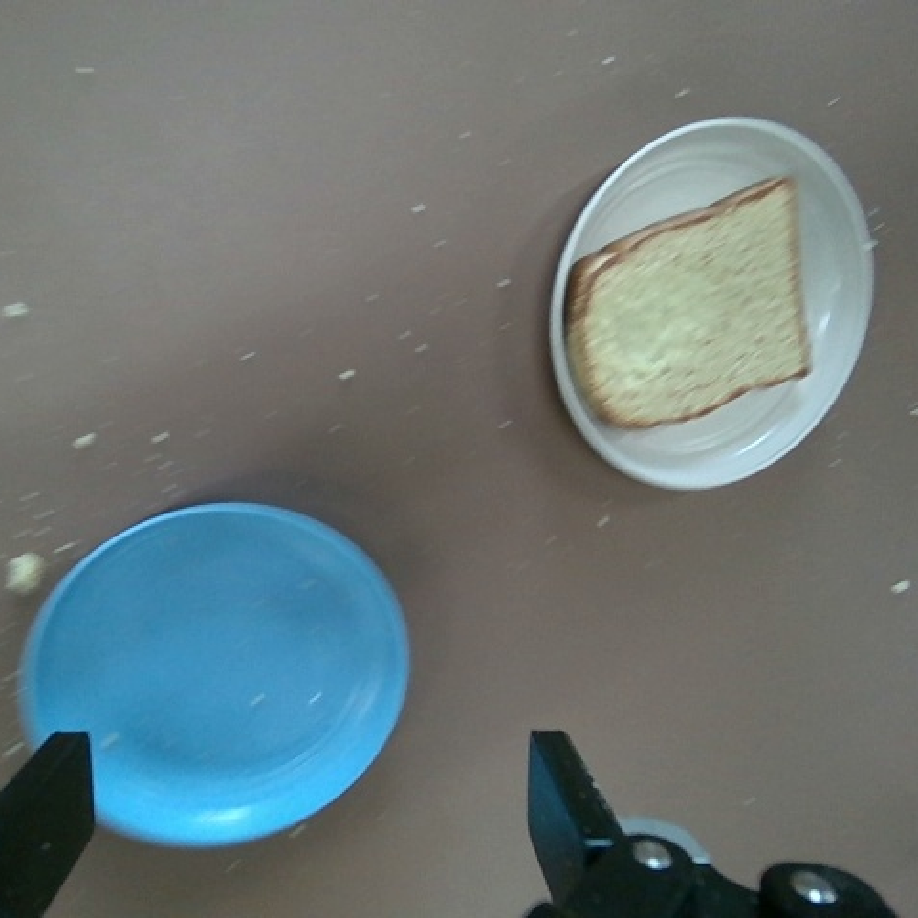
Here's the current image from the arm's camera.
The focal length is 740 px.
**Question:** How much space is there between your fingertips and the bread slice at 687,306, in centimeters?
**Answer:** 34 centimeters

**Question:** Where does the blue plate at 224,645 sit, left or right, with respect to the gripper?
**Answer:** left

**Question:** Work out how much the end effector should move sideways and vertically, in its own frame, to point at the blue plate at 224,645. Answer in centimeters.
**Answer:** 6 centimeters left, 6 centimeters down

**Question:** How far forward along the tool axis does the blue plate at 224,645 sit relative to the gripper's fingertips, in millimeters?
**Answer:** 237 millimeters

